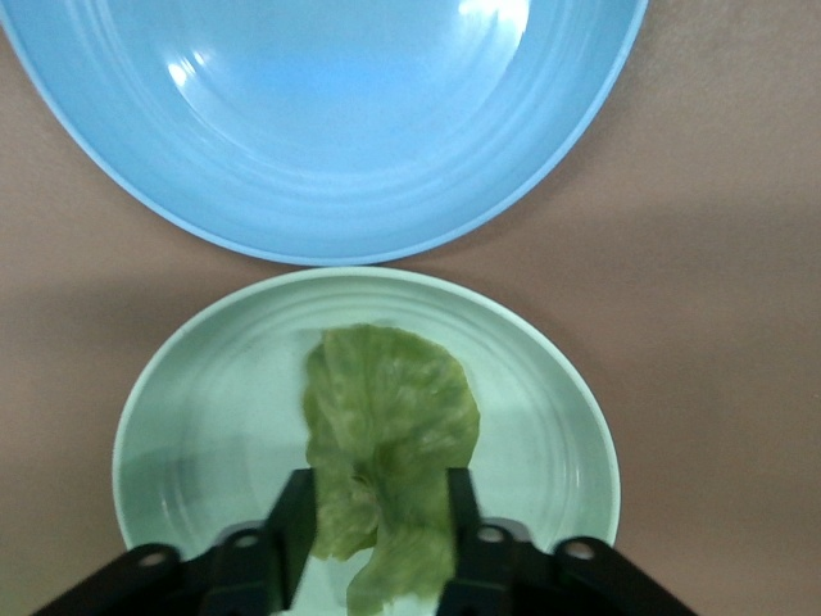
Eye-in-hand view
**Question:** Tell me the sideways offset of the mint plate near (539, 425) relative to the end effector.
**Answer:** Maybe 6.2 cm to the right.

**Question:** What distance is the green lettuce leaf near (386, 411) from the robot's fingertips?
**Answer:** Something like 3.2 cm.

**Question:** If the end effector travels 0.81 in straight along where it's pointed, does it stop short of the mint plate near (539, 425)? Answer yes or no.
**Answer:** Yes.

